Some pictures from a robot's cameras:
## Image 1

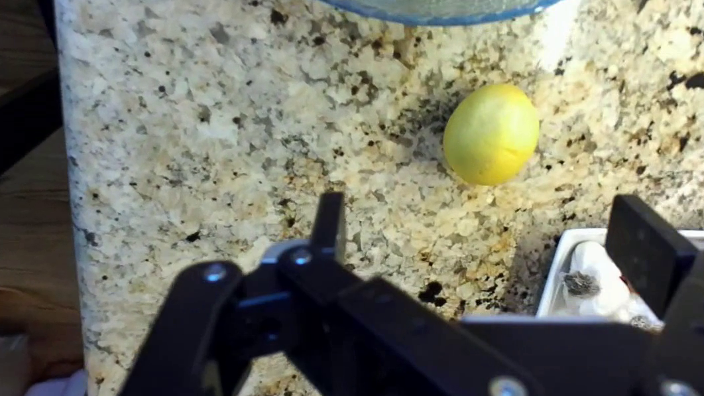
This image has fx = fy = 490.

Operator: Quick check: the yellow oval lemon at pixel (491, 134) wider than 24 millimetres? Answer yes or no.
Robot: Yes
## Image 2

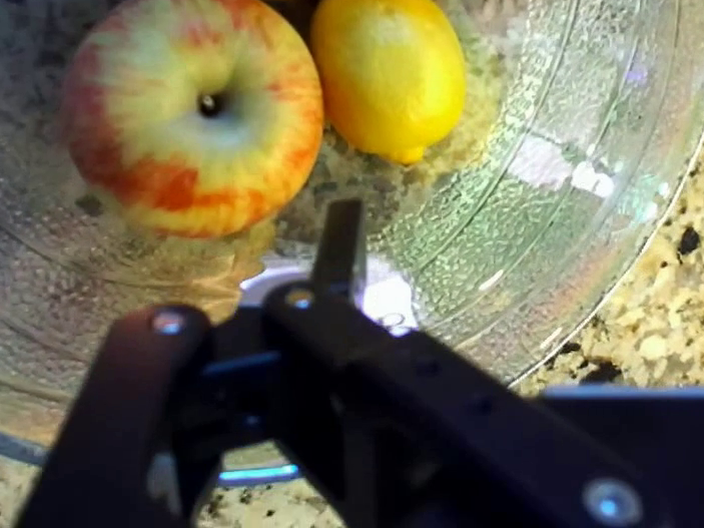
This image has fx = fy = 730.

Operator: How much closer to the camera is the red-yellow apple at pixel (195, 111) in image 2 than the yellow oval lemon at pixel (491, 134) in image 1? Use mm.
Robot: 75 millimetres
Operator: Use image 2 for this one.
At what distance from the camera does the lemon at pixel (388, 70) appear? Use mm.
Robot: 252 millimetres
